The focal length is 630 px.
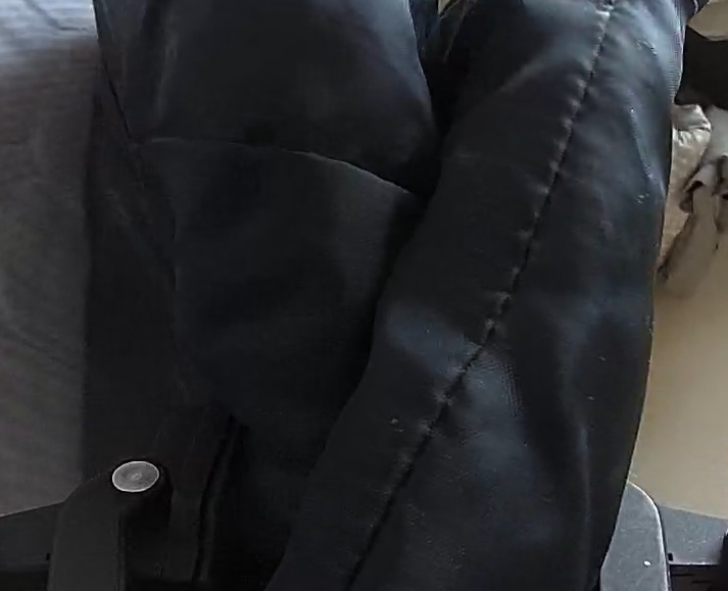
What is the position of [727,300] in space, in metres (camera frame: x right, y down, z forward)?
(0.786, 0.036, 1.204)

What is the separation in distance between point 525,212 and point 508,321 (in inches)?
0.54

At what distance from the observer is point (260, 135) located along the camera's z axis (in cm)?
8.2

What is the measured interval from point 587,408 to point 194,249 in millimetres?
58

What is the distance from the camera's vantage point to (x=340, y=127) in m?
0.082

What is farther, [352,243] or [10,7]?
[10,7]

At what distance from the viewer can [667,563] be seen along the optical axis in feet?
0.223

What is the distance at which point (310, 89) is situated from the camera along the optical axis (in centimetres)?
8.1

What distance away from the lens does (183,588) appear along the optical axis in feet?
0.229

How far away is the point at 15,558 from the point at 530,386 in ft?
0.226

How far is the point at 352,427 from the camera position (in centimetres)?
7.2

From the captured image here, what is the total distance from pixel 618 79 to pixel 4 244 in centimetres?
21.0

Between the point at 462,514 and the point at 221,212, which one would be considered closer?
the point at 462,514

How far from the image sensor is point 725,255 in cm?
124.1

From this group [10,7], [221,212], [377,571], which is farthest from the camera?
[10,7]

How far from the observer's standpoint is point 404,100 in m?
0.085

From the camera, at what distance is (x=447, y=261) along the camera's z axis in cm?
7.7

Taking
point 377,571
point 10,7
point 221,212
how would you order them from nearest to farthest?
point 377,571 → point 221,212 → point 10,7

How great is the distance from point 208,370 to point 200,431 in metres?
0.010

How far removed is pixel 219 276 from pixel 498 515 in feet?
0.160

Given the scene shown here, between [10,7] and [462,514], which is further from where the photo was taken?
[10,7]

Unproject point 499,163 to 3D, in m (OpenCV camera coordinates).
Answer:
(0.018, -0.017, 0.079)

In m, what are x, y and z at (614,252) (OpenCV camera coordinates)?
(0.033, -0.005, 0.078)
